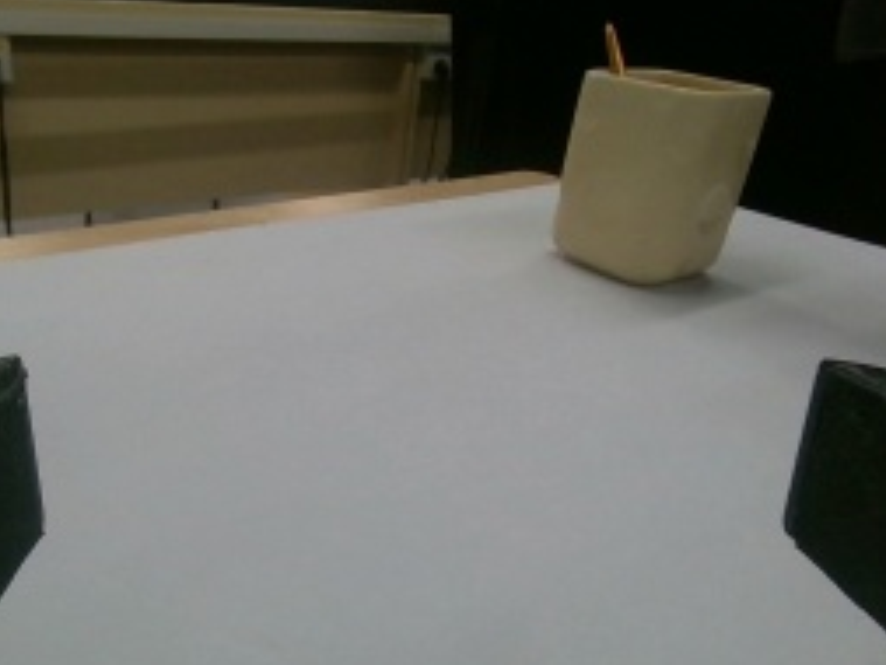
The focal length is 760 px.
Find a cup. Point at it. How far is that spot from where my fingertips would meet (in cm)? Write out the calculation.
Where the fingertips would meet: pixel (400, 388), depth ≈ 11.2 cm
Cup: pixel (663, 131), depth ≈ 40.3 cm
Ahead = object depth − fingertip depth = 40.3 − 11.2 = 29.1 cm
Right of the fingertips ≈ 16.6 cm
Down from the fingertips ≈ -13.2 cm
Straight-line distance = √(ahead² + right² + down²) = √(29.1² + 16.6² + (-13.2)²) = 36.0 cm
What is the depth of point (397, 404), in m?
0.308
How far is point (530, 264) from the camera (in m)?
0.465
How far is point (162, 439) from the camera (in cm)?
27.2
